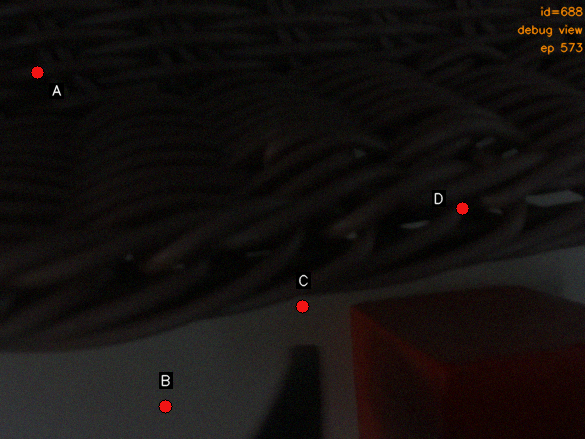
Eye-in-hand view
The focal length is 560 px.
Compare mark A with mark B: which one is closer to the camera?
mark A
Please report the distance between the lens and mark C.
138 mm
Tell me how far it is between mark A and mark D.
83 mm
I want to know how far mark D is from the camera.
79 mm
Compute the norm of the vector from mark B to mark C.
39 mm
